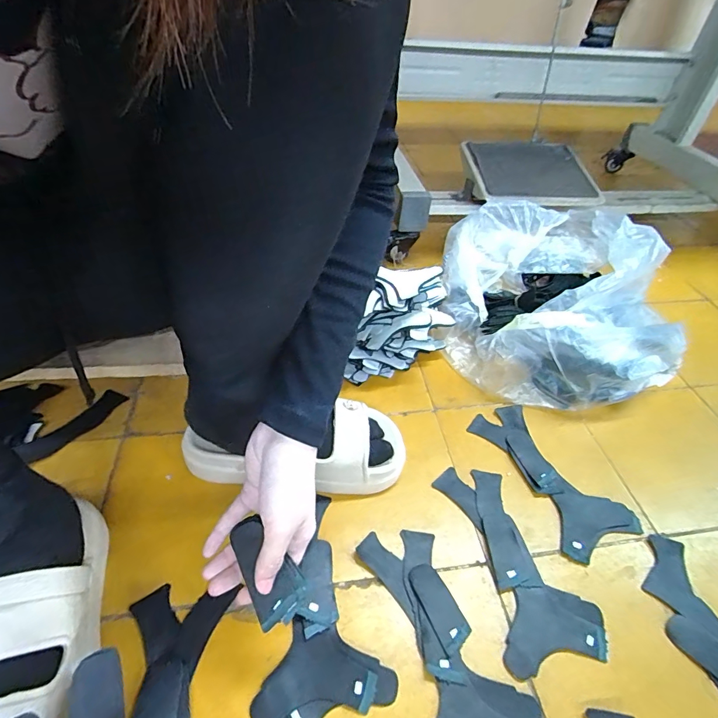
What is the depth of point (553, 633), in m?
0.386
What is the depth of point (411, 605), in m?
0.407
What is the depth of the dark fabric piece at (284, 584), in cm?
33.2
